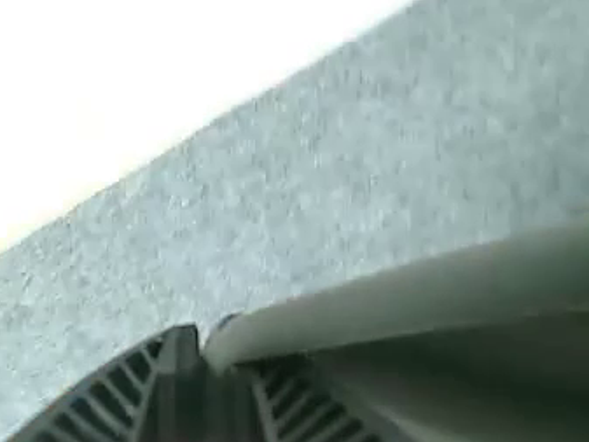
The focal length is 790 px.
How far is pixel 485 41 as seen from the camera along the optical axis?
431 millimetres

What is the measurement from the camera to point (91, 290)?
484mm

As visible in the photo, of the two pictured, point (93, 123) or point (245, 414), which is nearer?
point (245, 414)

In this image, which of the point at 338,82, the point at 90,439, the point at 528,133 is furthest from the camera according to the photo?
the point at 338,82

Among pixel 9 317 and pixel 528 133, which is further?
pixel 9 317

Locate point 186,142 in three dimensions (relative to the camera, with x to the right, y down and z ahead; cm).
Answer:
(-6.9, -5.0, 49.9)

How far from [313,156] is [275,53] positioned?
2.69 inches

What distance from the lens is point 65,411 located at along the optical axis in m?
0.10

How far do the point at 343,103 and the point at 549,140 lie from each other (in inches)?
4.67

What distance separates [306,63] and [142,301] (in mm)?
174

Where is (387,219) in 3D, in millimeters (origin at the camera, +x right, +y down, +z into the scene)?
(48, -1, 414)

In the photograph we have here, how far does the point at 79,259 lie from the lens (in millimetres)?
499

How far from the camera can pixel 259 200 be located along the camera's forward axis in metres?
0.46

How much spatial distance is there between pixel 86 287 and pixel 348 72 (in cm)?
20.8

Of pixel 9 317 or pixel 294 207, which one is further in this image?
pixel 9 317

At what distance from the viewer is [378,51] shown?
45.9 centimetres

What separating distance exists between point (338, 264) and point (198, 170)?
0.12 metres

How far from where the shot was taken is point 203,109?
48.6cm

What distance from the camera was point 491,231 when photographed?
15.21 inches

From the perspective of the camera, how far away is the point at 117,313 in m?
0.47

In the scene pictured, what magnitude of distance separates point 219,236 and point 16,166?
0.446ft

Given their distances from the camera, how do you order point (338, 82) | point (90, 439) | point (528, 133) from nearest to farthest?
point (90, 439)
point (528, 133)
point (338, 82)

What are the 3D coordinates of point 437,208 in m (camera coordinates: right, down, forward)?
(0.072, -0.006, 0.404)
